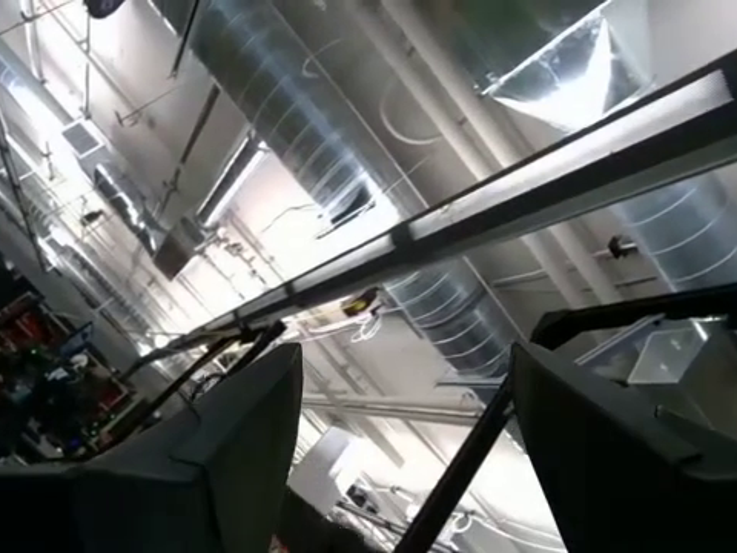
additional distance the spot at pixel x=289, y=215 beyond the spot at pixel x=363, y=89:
0.95 meters
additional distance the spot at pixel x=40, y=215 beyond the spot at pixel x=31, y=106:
0.74 meters
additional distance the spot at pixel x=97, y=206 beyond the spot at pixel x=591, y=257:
2.49 meters
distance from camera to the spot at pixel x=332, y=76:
2.37 meters
